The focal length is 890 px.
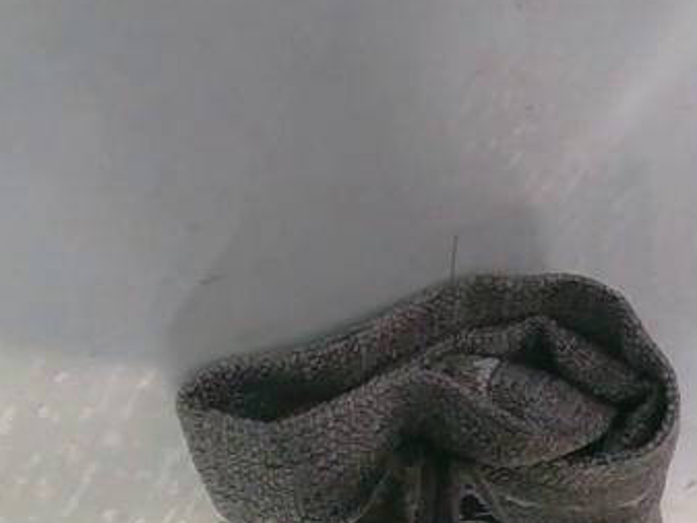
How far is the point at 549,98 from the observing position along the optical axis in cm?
12.5

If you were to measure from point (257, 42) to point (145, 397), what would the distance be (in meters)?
0.05

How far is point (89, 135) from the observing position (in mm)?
102

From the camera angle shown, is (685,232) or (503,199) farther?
(685,232)

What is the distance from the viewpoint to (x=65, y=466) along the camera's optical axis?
0.13 m

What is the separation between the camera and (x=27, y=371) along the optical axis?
11.6 cm

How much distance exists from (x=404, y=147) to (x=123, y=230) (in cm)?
3.7

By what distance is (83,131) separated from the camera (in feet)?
0.33

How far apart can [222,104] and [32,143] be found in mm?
21

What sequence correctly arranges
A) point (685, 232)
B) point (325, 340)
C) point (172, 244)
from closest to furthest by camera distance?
point (172, 244)
point (325, 340)
point (685, 232)

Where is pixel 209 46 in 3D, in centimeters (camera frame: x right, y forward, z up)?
(-1.4, 10.1, 2.3)

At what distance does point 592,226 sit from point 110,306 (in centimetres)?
7.7

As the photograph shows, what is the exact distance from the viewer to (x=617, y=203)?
14.4cm

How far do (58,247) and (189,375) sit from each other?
29 millimetres

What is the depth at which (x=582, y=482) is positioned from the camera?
13.3cm

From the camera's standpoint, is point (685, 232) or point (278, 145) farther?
point (685, 232)

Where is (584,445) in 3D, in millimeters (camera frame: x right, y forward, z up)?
(38, 136, -29)

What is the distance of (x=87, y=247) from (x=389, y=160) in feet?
0.13

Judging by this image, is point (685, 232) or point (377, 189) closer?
point (377, 189)

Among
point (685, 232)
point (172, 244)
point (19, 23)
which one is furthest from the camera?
point (685, 232)

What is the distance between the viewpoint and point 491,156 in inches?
4.98

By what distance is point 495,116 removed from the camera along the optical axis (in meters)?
0.12

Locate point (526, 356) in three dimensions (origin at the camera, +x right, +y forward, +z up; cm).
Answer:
(3.0, 14.4, -1.6)
